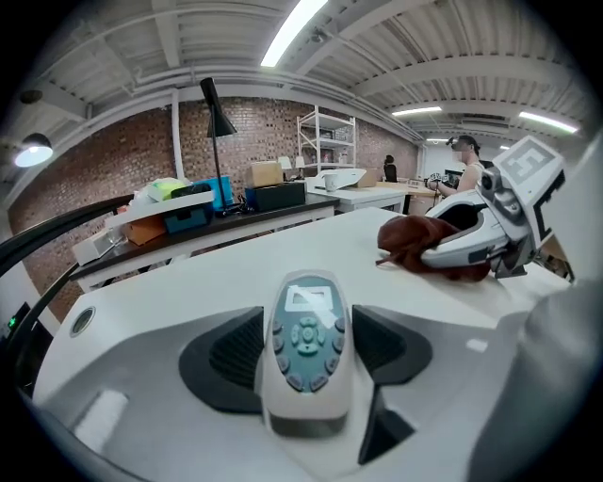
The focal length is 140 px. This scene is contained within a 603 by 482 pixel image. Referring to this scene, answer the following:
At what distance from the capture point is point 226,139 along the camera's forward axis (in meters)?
1.895

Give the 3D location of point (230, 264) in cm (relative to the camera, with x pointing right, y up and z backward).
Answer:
(-10.7, -3.8, -19.2)

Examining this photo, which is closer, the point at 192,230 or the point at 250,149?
the point at 192,230

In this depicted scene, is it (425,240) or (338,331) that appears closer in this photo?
(338,331)

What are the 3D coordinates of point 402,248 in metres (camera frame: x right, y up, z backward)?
(0.128, -0.013, -0.164)

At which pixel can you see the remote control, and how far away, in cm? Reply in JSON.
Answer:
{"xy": [305, 344], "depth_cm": 6.8}

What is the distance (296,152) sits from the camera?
8.366 ft

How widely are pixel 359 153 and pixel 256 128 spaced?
8.607 ft

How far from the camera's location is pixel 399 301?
0.115 metres

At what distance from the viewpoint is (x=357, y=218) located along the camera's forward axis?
1.126 feet

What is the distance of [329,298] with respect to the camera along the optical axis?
93mm

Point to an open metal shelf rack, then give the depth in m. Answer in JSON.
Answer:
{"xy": [325, 142], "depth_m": 2.245}

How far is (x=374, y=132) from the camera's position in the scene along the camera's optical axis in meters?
3.298

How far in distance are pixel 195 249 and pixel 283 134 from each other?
9.023 ft

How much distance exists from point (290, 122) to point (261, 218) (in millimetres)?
2799

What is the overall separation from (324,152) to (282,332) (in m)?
3.248

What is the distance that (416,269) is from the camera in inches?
5.77

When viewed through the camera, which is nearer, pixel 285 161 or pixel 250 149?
pixel 285 161

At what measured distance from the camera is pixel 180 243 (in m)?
0.361

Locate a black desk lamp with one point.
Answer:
[215,104]
